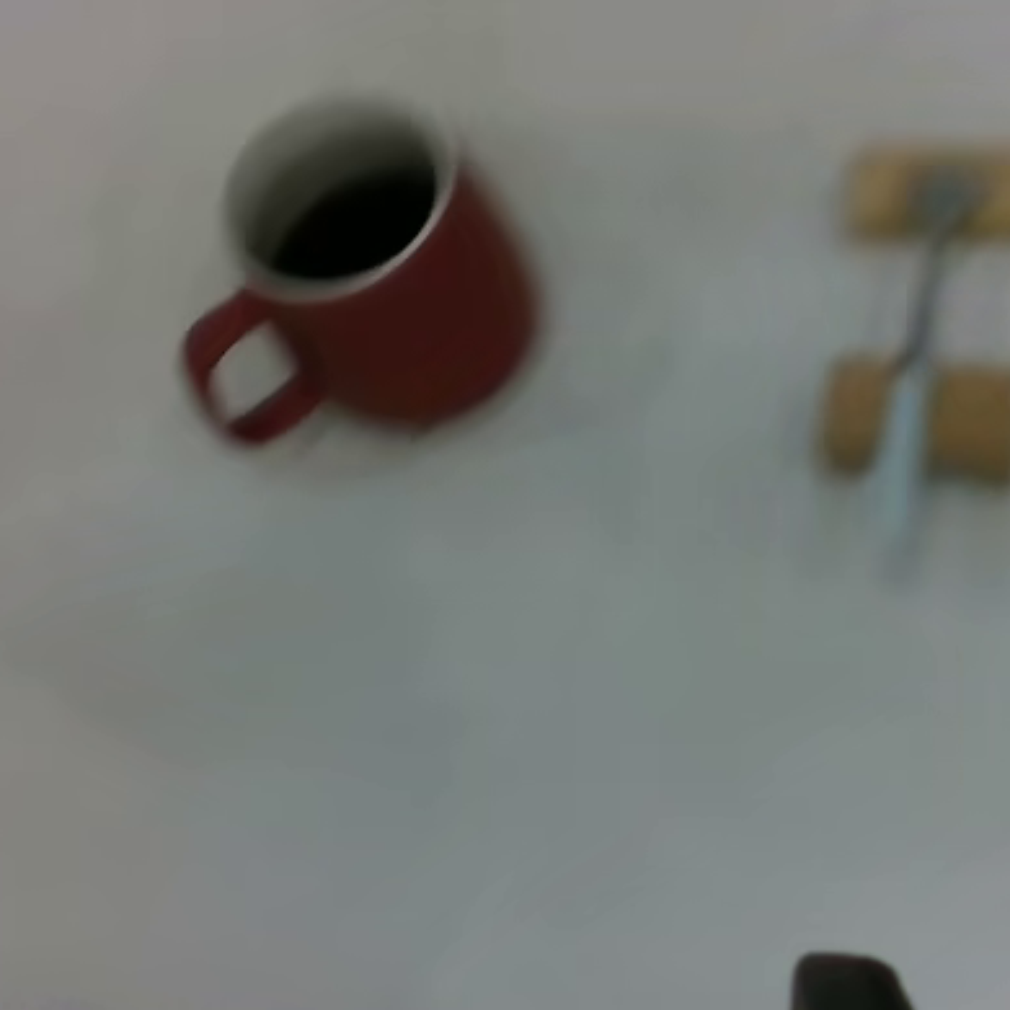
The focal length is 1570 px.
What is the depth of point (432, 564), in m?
0.530
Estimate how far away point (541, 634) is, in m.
0.511
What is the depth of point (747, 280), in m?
0.546
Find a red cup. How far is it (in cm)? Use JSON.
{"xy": [406, 329], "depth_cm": 49.3}
